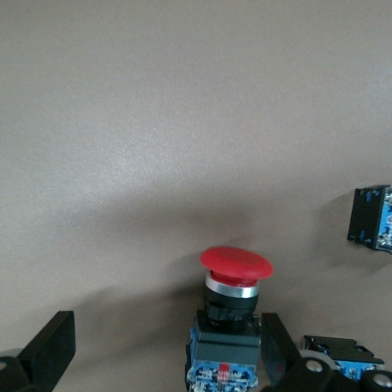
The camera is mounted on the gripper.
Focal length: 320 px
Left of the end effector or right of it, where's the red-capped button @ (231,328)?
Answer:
right
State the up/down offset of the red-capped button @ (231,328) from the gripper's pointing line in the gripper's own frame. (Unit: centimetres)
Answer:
0.5cm down
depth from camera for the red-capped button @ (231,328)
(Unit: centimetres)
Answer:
16.4cm
